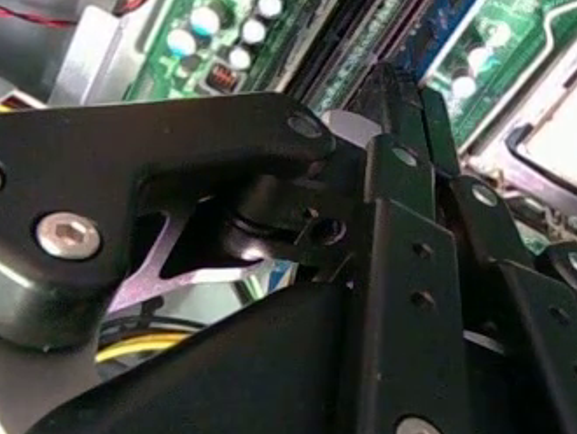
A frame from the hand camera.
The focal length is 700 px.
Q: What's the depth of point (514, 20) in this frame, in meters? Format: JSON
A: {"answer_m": 0.174}
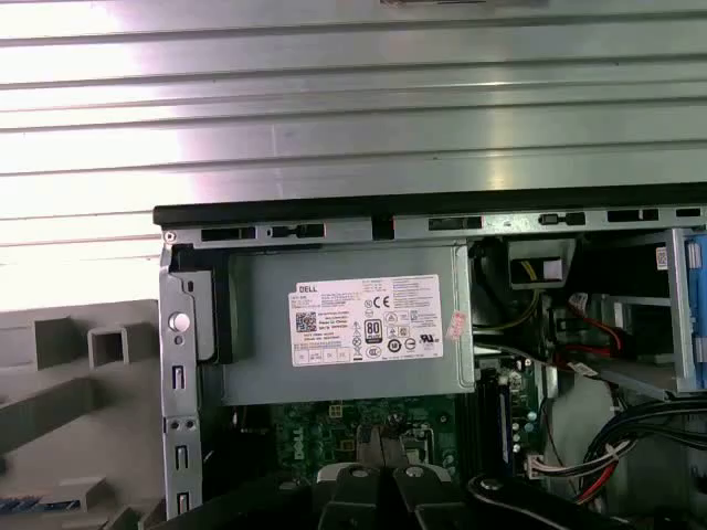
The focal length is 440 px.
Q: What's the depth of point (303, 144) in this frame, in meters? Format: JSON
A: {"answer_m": 0.386}
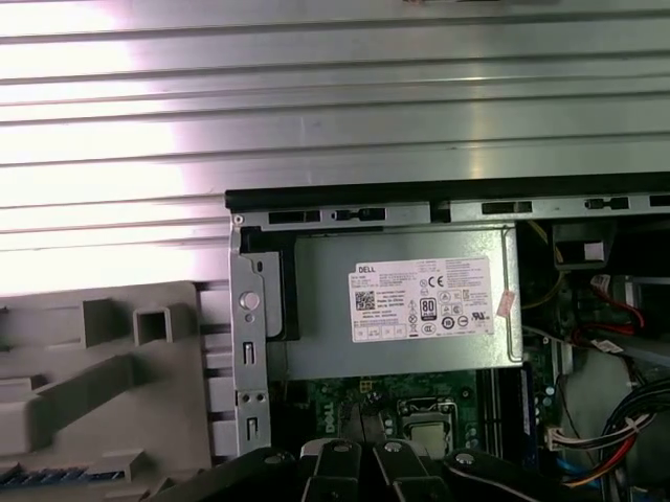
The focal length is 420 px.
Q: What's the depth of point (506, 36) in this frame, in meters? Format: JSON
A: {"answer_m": 0.391}
